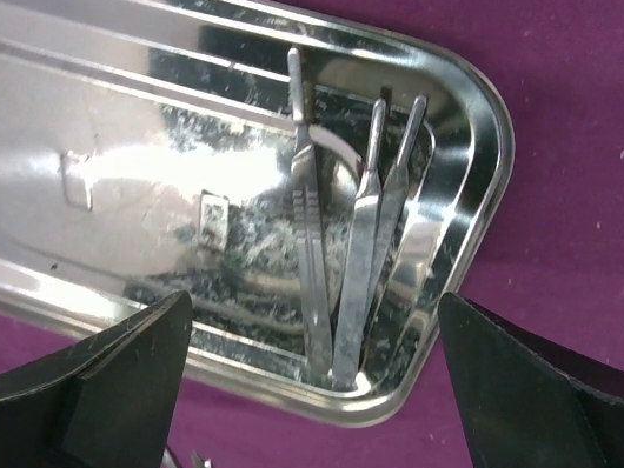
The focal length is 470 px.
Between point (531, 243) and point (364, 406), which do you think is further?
point (364, 406)

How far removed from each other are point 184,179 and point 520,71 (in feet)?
0.388

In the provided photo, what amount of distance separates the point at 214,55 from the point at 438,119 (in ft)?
0.238

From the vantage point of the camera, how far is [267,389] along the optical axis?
0.712 ft

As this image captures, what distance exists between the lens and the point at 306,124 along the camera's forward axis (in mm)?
152

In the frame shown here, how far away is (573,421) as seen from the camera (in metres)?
0.071

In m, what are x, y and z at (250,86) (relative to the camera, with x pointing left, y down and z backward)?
(0.020, -0.047, -0.150)

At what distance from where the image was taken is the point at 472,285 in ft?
0.550

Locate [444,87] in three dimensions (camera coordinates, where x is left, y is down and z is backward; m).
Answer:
(-0.039, -0.043, -0.136)

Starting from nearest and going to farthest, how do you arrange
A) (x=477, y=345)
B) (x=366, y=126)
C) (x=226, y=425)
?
(x=477, y=345)
(x=366, y=126)
(x=226, y=425)

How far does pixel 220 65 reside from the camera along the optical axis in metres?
0.149

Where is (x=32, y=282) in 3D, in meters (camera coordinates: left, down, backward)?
(0.135, 0.024, -0.224)

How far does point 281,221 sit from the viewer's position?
17.3 centimetres

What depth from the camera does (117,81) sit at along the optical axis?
161 millimetres

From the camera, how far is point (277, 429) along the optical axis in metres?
0.237

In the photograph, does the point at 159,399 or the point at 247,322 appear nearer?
the point at 159,399

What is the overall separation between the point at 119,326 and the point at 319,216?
8.0 centimetres

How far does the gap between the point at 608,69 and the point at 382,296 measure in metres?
0.102

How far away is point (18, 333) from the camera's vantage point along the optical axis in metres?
0.251

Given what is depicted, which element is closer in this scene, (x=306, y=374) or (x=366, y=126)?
(x=366, y=126)

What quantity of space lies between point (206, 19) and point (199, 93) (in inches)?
0.92

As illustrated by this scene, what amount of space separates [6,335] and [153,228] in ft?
0.449

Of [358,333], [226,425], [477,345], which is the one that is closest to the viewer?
[477,345]
